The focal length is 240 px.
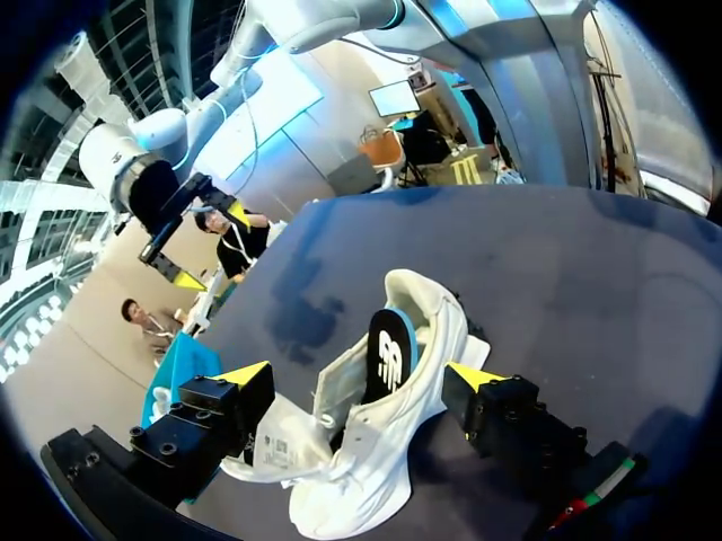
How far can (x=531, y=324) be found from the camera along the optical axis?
194 millimetres

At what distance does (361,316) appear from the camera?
359 millimetres

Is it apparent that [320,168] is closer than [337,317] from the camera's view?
No

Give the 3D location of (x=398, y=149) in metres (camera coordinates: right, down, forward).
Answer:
(0.304, -0.974, 1.634)

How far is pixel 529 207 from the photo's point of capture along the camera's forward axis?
0.916 ft

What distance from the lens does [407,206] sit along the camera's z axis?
48.2cm

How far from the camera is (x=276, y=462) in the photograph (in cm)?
12.2

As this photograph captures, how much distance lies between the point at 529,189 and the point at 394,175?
1483 millimetres

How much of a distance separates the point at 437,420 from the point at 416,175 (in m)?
2.181

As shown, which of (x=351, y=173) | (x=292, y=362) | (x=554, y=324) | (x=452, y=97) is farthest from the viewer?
(x=452, y=97)

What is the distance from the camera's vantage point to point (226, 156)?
1464mm

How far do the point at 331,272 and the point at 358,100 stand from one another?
2397 mm

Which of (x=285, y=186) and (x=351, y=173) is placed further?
(x=285, y=186)

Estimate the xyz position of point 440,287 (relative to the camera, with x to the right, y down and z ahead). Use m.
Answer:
(0.064, 0.009, 0.180)

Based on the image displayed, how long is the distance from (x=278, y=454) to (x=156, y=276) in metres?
2.352

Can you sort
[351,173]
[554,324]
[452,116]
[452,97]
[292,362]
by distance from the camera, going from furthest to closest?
[452,116], [452,97], [351,173], [292,362], [554,324]

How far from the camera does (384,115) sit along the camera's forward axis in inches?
87.52

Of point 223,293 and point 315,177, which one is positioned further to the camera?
point 315,177

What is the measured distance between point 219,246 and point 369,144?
136.1 centimetres

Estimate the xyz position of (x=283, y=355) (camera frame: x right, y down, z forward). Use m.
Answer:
(-0.140, 0.148, 0.410)

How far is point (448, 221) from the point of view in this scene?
1.230 feet

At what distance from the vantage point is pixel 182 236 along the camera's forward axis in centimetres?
176.5

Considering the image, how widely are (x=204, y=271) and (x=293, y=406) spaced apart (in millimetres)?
1990
